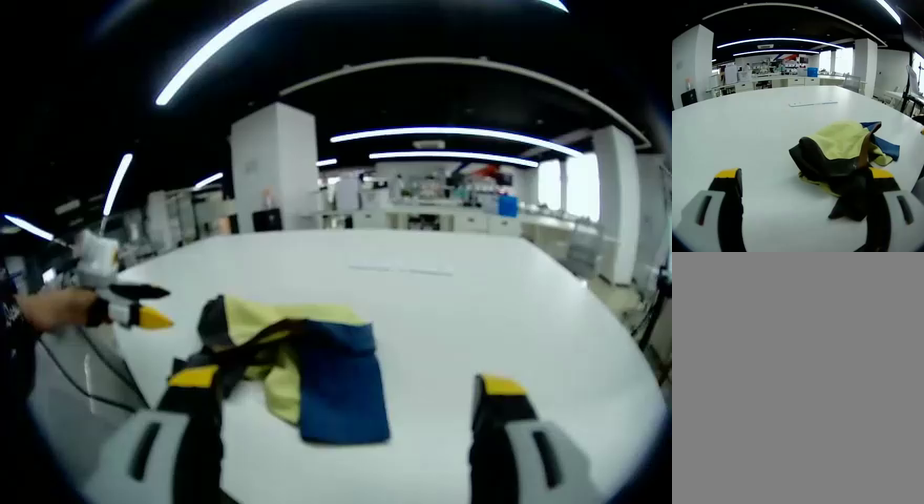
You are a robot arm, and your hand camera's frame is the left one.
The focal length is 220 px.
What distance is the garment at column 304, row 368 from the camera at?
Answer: 23.2 cm
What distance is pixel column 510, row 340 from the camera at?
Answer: 25.3 cm
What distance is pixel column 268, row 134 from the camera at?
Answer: 252.3 cm
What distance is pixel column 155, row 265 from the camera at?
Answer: 100.7 cm
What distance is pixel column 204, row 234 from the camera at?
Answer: 537.5 cm
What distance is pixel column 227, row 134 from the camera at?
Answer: 317.7 cm
